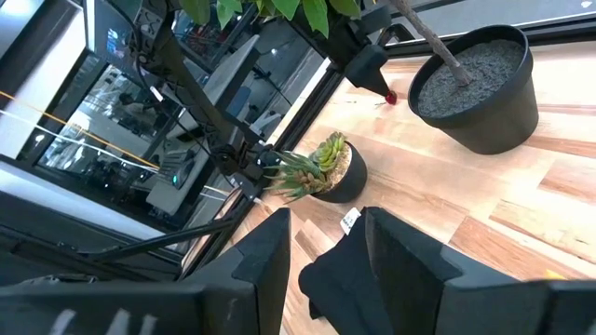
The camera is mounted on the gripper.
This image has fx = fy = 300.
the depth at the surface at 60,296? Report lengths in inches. 1.4 in.
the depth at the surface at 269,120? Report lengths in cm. Close to 349.0 cm.
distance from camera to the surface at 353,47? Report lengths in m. It's roughly 0.475 m from the lens.
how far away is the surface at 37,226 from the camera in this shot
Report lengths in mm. 2568 mm, roughly.
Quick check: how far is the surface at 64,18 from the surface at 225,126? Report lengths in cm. The distance is about 328.1 cm.
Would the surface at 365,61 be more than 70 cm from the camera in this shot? No.
